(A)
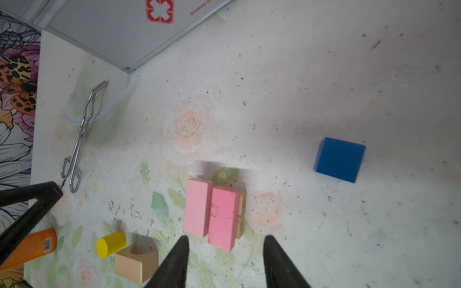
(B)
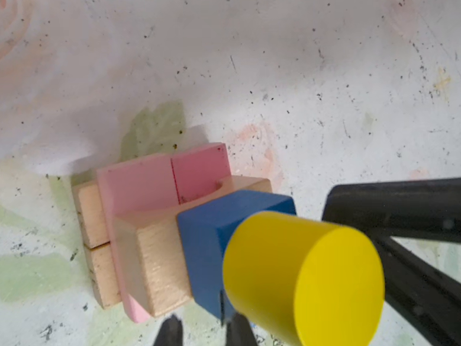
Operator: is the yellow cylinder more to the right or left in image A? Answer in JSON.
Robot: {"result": "left"}
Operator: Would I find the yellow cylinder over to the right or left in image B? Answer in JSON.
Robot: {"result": "right"}
